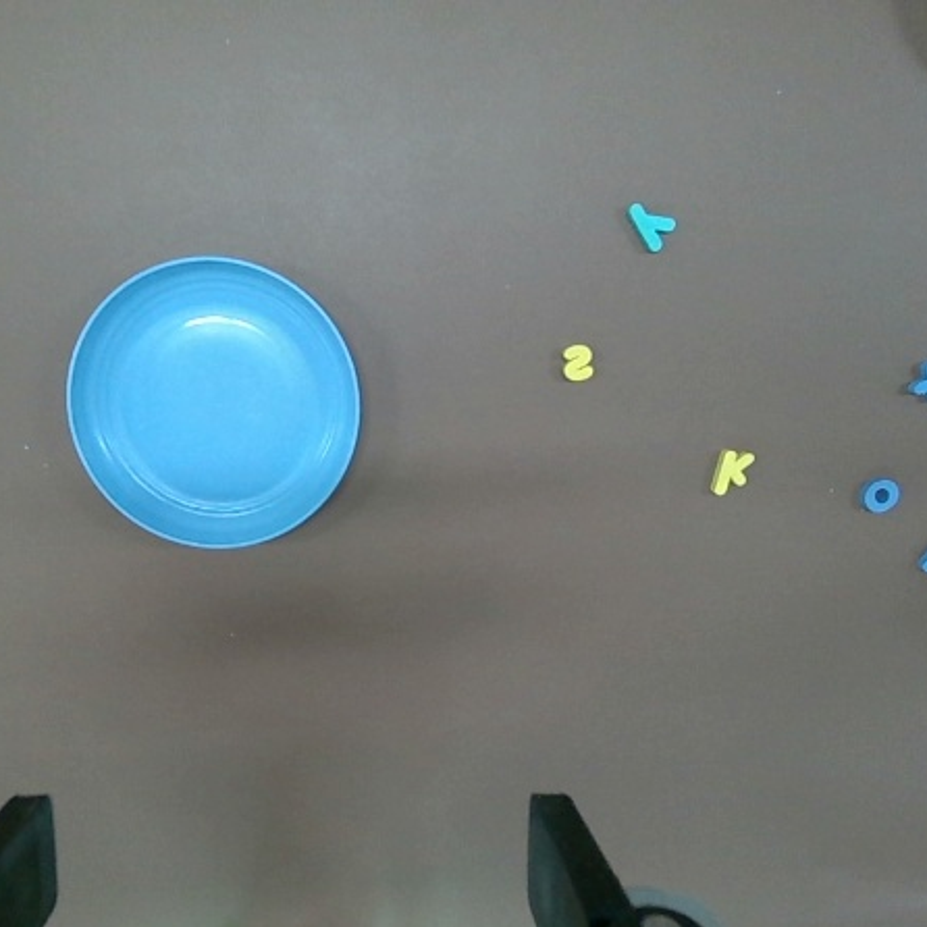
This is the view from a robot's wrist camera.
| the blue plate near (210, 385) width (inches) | 7.7 |
